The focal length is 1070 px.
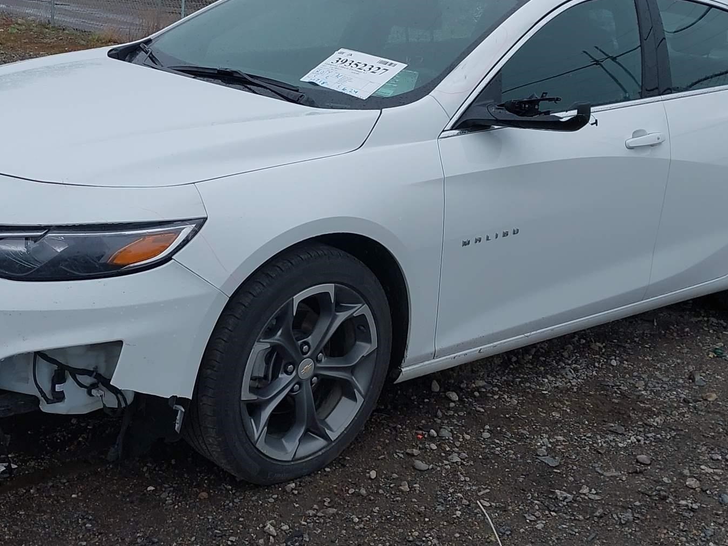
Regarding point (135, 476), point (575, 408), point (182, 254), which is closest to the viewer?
point (182, 254)

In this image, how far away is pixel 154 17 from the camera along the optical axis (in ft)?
47.9

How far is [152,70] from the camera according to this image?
4054 millimetres

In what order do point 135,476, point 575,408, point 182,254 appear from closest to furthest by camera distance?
point 182,254
point 135,476
point 575,408

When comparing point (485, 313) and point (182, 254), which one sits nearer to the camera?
point (182, 254)

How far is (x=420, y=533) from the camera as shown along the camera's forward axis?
332cm

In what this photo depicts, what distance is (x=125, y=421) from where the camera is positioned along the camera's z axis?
3102 mm

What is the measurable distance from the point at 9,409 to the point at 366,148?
1.32 metres

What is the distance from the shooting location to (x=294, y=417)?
3.45 m

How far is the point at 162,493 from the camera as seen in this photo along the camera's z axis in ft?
11.0

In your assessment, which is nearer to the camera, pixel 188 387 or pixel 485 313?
pixel 188 387

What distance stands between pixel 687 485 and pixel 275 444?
1.44m

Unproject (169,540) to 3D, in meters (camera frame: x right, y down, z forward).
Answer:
(-0.56, 0.77, 3.14)

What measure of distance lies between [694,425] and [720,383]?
0.48 metres

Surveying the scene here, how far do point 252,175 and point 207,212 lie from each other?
0.67 ft

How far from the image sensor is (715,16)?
480 cm

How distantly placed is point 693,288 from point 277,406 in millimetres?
2228

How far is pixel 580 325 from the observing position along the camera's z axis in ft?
14.0

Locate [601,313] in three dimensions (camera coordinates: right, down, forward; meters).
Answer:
(0.94, 0.16, 4.33)

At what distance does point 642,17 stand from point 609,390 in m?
1.54

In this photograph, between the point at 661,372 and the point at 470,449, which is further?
the point at 661,372

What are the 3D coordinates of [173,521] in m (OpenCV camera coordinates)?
(-0.57, 0.74, 3.22)

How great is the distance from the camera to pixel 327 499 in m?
3.44
